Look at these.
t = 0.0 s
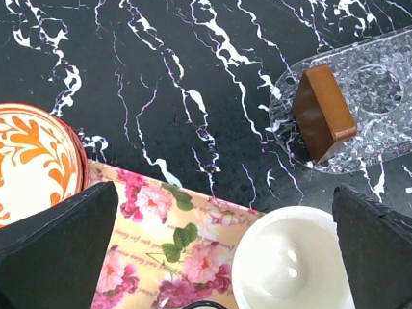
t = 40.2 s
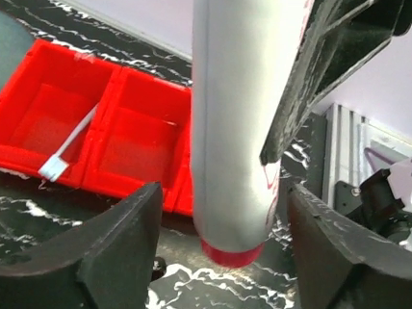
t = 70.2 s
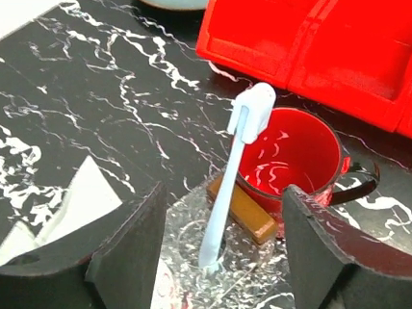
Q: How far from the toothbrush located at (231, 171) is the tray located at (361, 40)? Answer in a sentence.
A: In the real scene, the tray located at (361, 40) and the toothbrush located at (231, 171) are separated by 14.0 inches, point to point.
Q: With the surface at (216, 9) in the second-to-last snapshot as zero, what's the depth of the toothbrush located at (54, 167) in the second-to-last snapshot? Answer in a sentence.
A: The difference in camera distance, the toothbrush located at (54, 167) in the second-to-last snapshot minus the surface at (216, 9) in the second-to-last snapshot, is 15.1 inches.
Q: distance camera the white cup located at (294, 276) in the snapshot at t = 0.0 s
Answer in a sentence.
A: The white cup located at (294, 276) in the snapshot at t = 0.0 s appears at a camera distance of 11.6 inches.
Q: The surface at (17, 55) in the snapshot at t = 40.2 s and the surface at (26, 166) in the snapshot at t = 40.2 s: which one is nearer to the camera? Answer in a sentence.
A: Of the surface at (17, 55) in the snapshot at t = 40.2 s and the surface at (26, 166) in the snapshot at t = 40.2 s, nearest the camera position is the surface at (26, 166) in the snapshot at t = 40.2 s.
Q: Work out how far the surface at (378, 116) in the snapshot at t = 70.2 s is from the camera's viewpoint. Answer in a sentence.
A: The depth of the surface at (378, 116) in the snapshot at t = 70.2 s is 14.6 inches.
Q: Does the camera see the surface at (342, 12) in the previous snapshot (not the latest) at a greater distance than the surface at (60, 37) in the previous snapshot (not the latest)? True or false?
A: false
